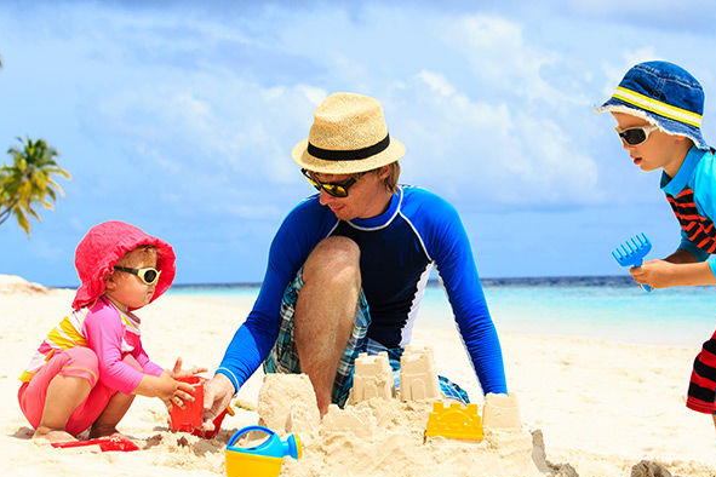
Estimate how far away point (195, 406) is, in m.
3.004
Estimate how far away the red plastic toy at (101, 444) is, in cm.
288.9
